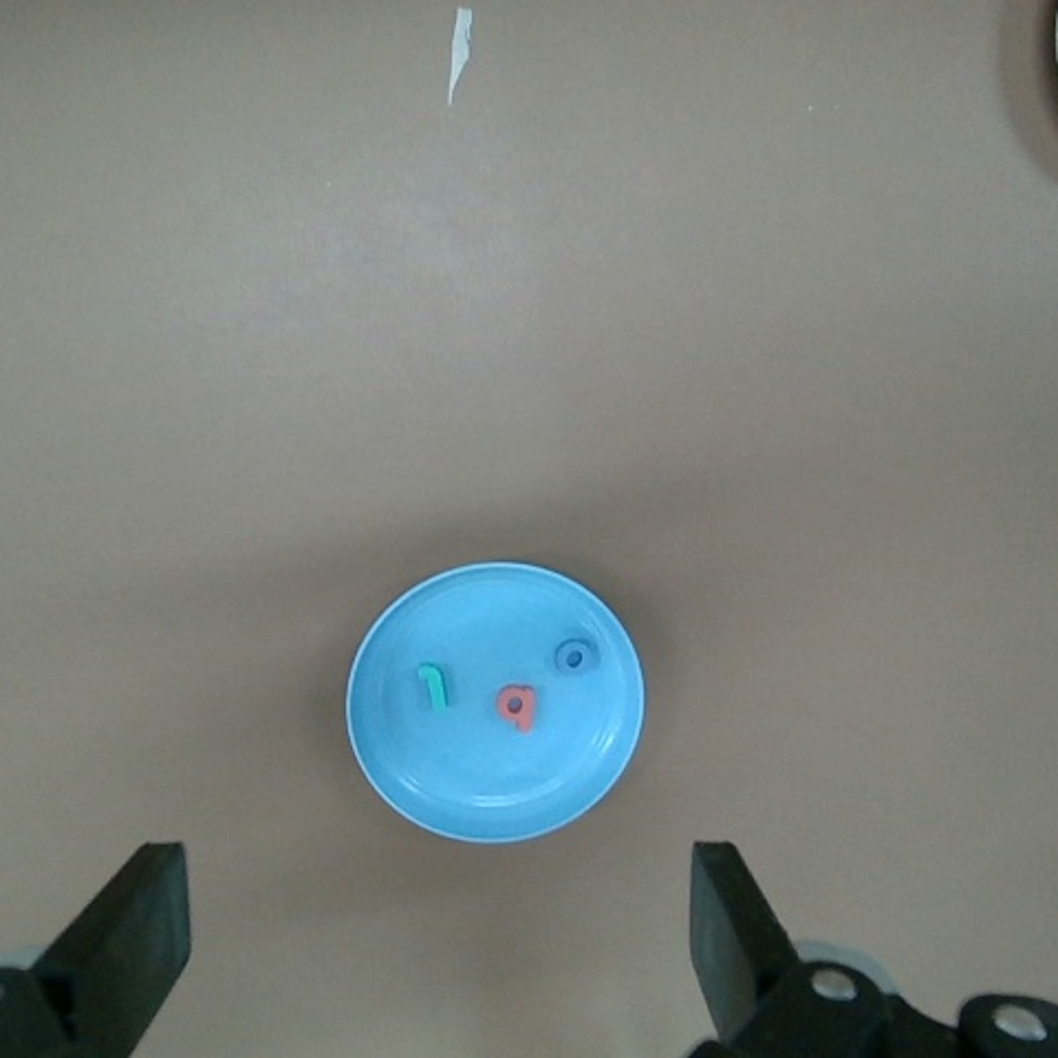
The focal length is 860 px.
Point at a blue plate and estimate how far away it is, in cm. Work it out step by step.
Location: (497, 688)
Opposite edges: (349, 702), (642, 702)
Span in pixels = 642 − 349 = 293 px
Physical span ≈ 19.6 cm
Depth = focal length × physical span / span in pixels = 860 × 19.6 / 293 = 57.5 cm
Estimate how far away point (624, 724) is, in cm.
57.9
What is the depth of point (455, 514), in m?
0.566
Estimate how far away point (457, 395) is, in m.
0.551
